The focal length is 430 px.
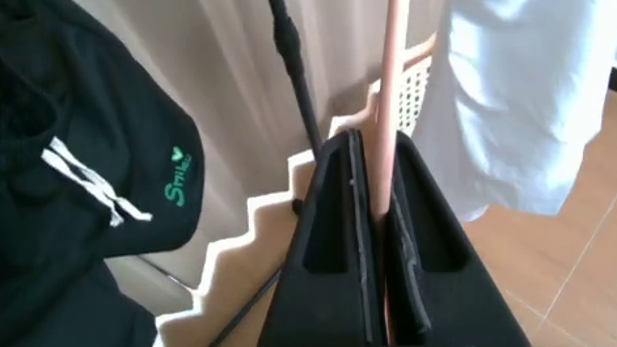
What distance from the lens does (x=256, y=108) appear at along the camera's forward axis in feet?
3.374

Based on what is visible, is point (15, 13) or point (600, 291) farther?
point (600, 291)

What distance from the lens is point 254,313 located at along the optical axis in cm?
123.1

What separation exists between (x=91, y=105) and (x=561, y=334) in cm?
117.7

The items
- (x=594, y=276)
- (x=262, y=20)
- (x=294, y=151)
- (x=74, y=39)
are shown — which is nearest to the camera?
(x=74, y=39)

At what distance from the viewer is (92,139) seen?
0.554 m

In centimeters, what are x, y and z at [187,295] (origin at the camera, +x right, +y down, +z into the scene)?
(-33.6, 34.1, 123.7)

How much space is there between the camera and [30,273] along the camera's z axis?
392mm

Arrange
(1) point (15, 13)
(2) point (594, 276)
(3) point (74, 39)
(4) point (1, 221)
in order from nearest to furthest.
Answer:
(4) point (1, 221)
(1) point (15, 13)
(3) point (74, 39)
(2) point (594, 276)

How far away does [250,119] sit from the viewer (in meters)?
1.029

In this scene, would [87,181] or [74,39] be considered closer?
[87,181]

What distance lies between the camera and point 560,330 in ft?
3.549

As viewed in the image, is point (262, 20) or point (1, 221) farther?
point (262, 20)

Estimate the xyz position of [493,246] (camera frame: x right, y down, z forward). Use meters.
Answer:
(0.533, 0.211, 1.215)

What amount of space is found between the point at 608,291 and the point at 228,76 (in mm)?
1117

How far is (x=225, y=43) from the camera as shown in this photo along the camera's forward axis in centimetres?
85.2

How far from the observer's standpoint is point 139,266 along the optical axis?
98.5 centimetres

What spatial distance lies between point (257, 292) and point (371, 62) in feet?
2.591

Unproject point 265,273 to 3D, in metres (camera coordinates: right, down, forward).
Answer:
(-0.125, 0.293, 1.288)

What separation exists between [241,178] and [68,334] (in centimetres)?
81.3

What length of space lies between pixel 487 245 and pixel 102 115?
105.6 centimetres

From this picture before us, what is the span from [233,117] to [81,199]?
0.593 meters

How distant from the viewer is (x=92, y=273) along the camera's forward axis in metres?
0.525
